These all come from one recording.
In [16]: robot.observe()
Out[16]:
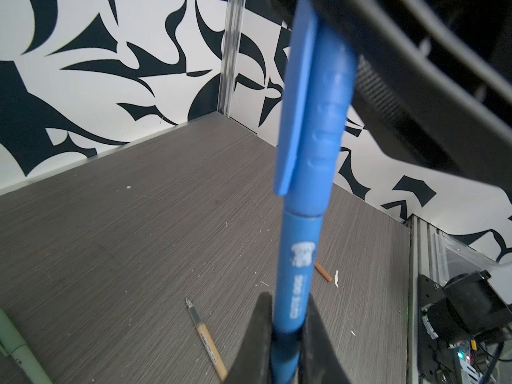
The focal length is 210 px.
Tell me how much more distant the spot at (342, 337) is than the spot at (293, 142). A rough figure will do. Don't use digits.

thirty centimetres

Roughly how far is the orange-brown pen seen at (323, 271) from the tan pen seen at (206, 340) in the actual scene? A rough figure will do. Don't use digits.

twenty-three centimetres

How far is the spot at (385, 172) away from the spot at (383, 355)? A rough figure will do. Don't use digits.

forty-four centimetres

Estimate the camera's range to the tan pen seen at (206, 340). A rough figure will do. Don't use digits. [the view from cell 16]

thirty-two centimetres

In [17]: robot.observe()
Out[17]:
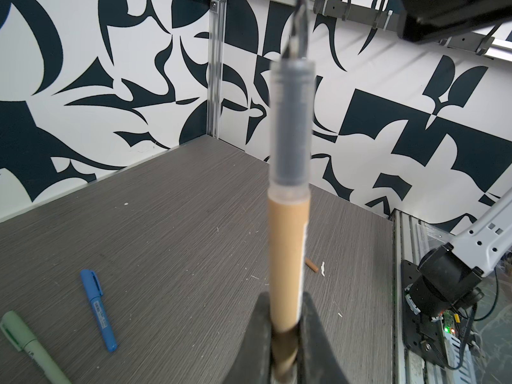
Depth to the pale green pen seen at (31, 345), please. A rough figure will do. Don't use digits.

thirty-one centimetres

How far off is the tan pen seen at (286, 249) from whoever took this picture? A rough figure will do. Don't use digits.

six centimetres

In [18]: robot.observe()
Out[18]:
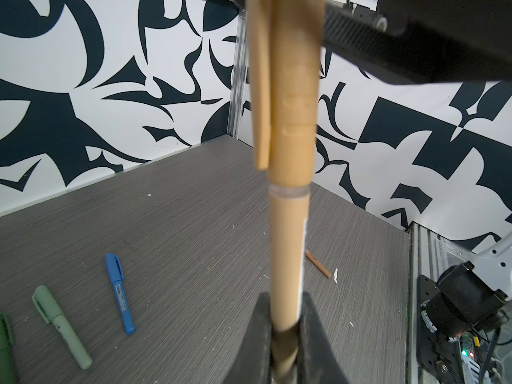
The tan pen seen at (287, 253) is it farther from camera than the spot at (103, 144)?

no

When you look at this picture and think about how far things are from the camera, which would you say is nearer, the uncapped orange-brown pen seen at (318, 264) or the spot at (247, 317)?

the spot at (247, 317)

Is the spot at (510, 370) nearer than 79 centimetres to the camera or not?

yes

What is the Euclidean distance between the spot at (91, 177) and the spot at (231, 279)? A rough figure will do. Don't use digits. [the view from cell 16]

thirty-four centimetres

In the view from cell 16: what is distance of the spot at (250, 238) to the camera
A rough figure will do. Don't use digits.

forty-five centimetres

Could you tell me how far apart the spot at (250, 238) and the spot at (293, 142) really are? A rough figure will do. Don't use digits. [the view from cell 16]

forty-one centimetres

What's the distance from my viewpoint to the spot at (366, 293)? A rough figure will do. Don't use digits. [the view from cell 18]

forty-three centimetres

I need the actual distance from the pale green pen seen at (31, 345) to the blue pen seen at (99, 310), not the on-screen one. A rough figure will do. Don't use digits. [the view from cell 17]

seven centimetres

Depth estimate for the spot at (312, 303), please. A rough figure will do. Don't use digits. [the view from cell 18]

eight centimetres

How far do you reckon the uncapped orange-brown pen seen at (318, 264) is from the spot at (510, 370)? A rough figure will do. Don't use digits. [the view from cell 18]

thirty-eight centimetres

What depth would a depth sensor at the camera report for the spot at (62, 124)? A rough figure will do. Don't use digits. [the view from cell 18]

forty-eight centimetres

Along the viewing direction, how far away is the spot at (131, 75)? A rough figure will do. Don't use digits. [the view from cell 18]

fifty-three centimetres

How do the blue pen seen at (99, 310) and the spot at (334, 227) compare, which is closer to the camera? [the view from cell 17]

the blue pen seen at (99, 310)

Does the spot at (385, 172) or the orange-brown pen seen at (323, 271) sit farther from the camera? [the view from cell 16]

the spot at (385, 172)

